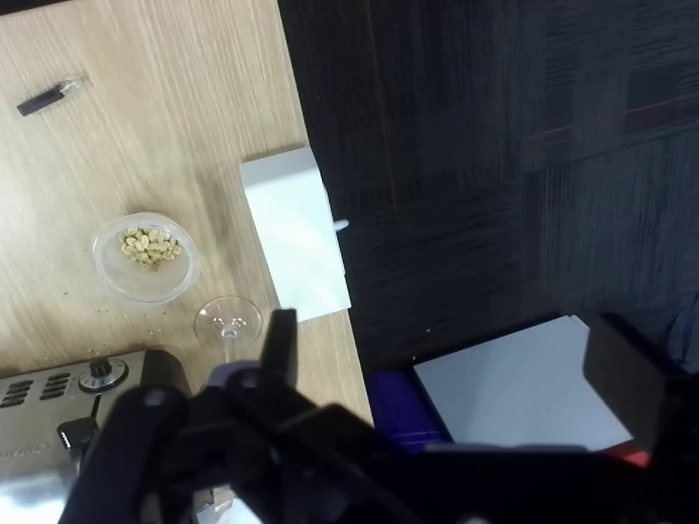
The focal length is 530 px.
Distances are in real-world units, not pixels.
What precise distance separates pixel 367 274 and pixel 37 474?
1082mm

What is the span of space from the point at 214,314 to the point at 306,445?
56.3cm

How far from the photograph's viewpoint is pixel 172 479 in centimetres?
9.9

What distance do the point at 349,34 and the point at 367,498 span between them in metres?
1.254

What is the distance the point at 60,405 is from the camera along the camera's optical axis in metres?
0.546

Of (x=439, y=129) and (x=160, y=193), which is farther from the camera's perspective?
(x=439, y=129)

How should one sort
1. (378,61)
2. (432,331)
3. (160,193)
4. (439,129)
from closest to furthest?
(160,193) → (378,61) → (439,129) → (432,331)

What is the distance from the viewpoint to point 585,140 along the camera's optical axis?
4.813 feet

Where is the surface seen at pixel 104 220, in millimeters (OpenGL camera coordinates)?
(-252, 43, -548)

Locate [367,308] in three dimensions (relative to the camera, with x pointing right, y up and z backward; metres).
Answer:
(0.052, -0.136, -1.546)

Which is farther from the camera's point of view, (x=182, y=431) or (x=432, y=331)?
(x=432, y=331)

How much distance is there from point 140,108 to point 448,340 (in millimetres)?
1329

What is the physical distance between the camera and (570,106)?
4.636 feet

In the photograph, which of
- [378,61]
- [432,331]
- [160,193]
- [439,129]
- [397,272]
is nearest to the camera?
[160,193]

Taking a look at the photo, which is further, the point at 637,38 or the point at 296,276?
the point at 637,38

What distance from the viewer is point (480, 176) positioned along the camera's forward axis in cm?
144.5

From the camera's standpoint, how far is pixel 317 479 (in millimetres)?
91

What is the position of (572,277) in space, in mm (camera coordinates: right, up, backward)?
(697, -49, -1672)

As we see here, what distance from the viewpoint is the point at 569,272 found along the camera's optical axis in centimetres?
166.0

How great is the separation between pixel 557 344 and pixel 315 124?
972 mm

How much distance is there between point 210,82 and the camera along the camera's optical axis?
1.670 ft

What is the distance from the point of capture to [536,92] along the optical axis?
1.374 meters

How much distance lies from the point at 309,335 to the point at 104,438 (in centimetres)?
58.2
